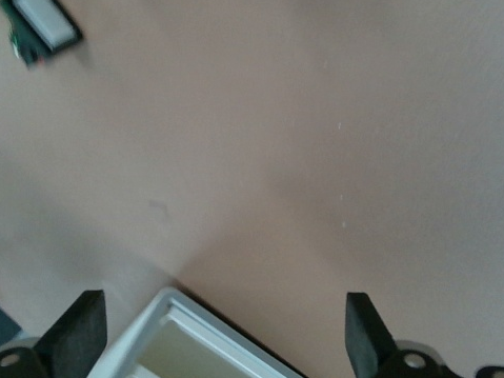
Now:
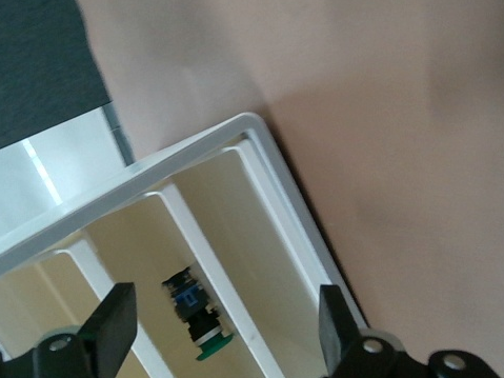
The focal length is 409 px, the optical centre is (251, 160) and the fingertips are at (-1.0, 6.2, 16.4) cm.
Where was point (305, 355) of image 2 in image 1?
out of view
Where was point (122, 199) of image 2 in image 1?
out of view
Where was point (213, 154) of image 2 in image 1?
[155, 329]
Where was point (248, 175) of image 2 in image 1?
[187, 330]
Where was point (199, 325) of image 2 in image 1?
out of view
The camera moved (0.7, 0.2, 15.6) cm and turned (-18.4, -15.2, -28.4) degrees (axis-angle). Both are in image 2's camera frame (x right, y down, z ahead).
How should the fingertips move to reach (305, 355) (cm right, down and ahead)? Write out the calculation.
Same point in image 1: out of view, so can't triangulate
Estimated depth ≈ 35.7 cm
Right of the camera = (x - centre x) * depth / focal length = (305 - 251) * 35.7 / 409 = 4.7 cm
Down from the camera = (y - centre y) * depth / focal length = (355 - 160) * 35.7 / 409 = 17.0 cm
From the fingertips = (right, down, depth) - fingertips = (4.7, 17.0, 35.7) - (-1.0, 6.2, 16.4) = (5.7, 10.8, 19.3) cm
Between the fingers? no
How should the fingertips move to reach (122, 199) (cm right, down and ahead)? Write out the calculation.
Same point in image 1: out of view, so can't triangulate
Estimated depth ≈ 26.2 cm
Right of the camera = (x - centre x) * depth / focal length = (122 - 251) * 26.2 / 409 = -8.3 cm
Down from the camera = (y - centre y) * depth / focal length = (199 - 160) * 26.2 / 409 = 2.5 cm
From the fingertips = (right, down, depth) - fingertips = (-8.3, 2.5, 26.2) - (-1.0, 6.2, 16.4) = (-7.3, -3.7, 9.8) cm
Between the fingers? no
